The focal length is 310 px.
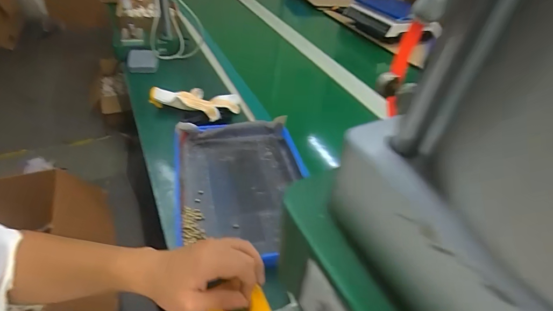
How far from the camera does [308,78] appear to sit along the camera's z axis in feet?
5.11

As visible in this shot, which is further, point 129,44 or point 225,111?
point 129,44

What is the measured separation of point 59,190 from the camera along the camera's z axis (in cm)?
108.4

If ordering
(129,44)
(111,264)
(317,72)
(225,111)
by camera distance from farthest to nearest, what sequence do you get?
(317,72)
(129,44)
(225,111)
(111,264)

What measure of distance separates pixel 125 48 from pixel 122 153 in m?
0.78

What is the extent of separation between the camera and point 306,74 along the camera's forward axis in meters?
1.54

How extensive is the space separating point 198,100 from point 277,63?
0.92 metres

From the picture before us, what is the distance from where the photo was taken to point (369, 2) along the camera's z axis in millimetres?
1326

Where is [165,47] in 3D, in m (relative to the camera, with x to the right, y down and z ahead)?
(-0.366, -0.357, 1.007)

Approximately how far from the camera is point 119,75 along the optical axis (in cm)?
181.7

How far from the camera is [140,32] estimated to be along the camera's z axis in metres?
0.96

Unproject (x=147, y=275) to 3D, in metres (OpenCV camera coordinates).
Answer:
(-0.147, 0.137, 0.355)

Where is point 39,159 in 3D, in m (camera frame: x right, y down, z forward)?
(-1.230, 0.021, 1.591)

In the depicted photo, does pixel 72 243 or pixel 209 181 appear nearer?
pixel 72 243

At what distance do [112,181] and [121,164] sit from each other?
9.4 centimetres

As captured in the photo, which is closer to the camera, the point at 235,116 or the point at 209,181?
the point at 209,181

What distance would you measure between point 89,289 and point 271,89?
156.0cm

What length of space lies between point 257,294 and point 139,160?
1.30m

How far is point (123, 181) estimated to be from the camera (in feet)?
5.00

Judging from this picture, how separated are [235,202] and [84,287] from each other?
252mm

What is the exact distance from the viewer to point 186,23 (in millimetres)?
1159

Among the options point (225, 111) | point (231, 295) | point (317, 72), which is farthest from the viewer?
point (317, 72)

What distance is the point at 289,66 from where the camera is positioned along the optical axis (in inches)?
60.55
